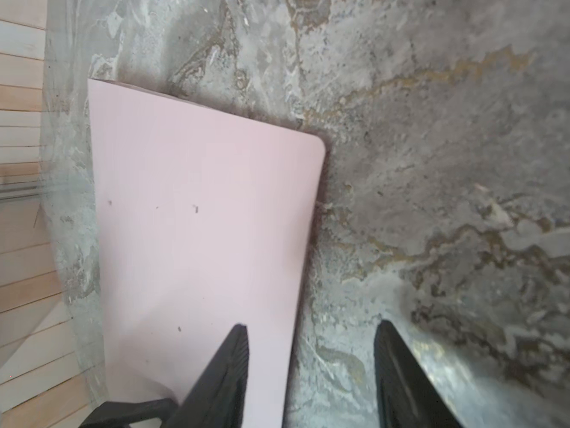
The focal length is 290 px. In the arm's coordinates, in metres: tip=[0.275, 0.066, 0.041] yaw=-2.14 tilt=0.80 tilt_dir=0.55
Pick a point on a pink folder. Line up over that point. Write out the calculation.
Pink folder: pixel (206, 179)
Going straight down, the gripper lands at: (351, 300)
Offset right in the image ≈ -0.092 m
Offset up in the image ≈ 0.038 m
Image right, in the arm's axes = (cos(yaw), sin(yaw)) = (cos(-2.14), sin(-2.14)) = (-0.539, -0.842)
Image up, in the arm's axes = (-sin(yaw), cos(yaw)) = (0.842, -0.539)
Move = offset right × image right + offset up × image up = -0.092 × (-0.539, -0.842) + 0.038 × (0.842, -0.539) = (0.082, 0.057) m
New position = tip + move = (0.275, 0.066) + (0.082, 0.057) = (0.357, 0.123) m
Distance to move = √(0.082² + 0.057²) = 0.100 m
Lined up before moving (within 0.02 m)? 0.100 ≥ 0.02, so no
